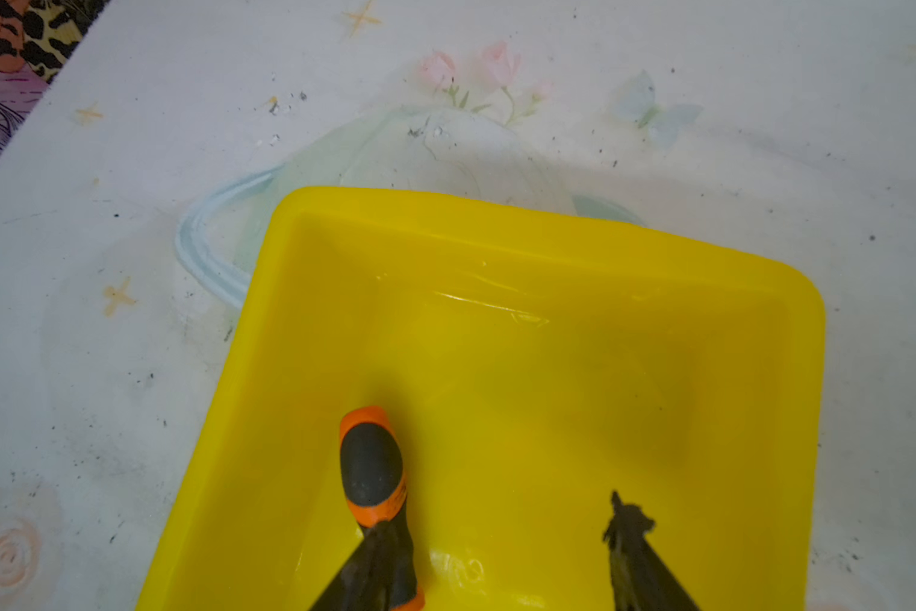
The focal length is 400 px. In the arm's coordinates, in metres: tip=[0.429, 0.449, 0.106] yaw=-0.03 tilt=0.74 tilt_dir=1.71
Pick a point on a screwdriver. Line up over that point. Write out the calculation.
Screwdriver: at (370, 473)
Going straight down, the gripper lands at: (529, 483)
Offset right in the image ≈ -0.059 m
Offset up in the image ≈ 0.006 m
Image right, in the arm's axes = (cos(yaw), sin(yaw)) = (cos(-0.03), sin(-0.03)) = (1.000, -0.030)
Image up, in the arm's axes = (-sin(yaw), cos(yaw)) = (0.030, 1.000)
Move = offset right × image right + offset up × image up = -0.059 × (1.000, -0.030) + 0.006 × (0.030, 1.000) = (-0.059, 0.008) m
Target = tip + move = (0.429, 0.449) + (-0.059, 0.008) = (0.370, 0.457) m
Length of the move = √((-0.059)² + 0.008²) = 0.060 m
Already lined up (within 0.02 m)? 0.060 ≥ 0.02, so no
